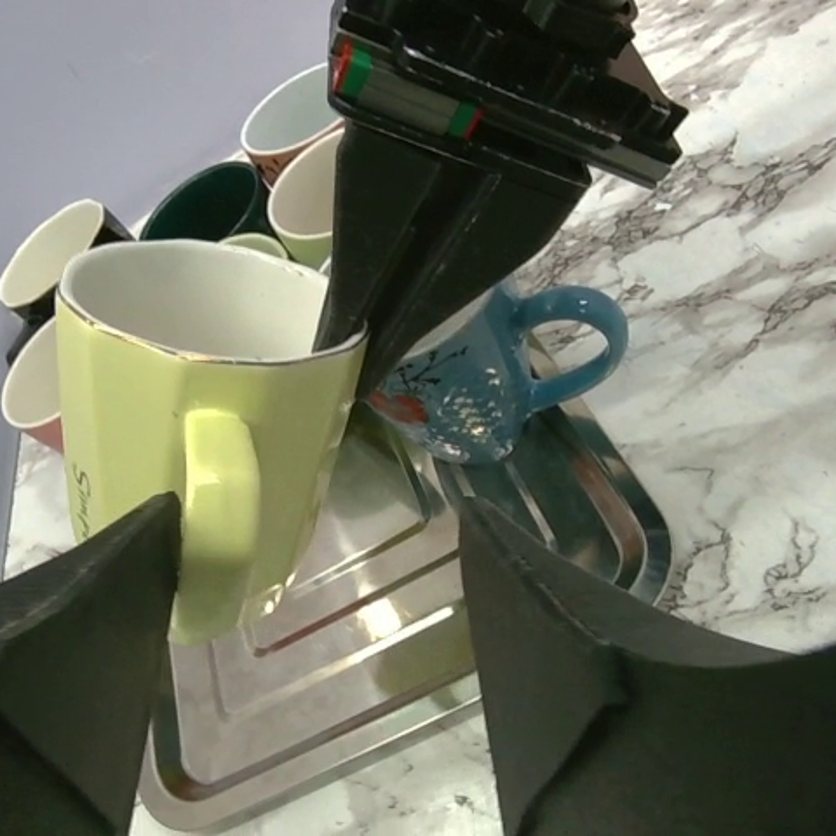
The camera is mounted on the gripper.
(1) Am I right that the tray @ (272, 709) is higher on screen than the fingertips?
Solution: Nope.
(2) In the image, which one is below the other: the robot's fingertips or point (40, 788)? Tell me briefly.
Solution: Point (40, 788) appears below the robot's fingertips in the image.
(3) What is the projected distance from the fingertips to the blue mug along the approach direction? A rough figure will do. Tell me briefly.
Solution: 10 cm more.
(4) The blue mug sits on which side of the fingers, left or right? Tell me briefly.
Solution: Going by the photo, right.
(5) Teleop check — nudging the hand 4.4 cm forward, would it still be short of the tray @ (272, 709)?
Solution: nope
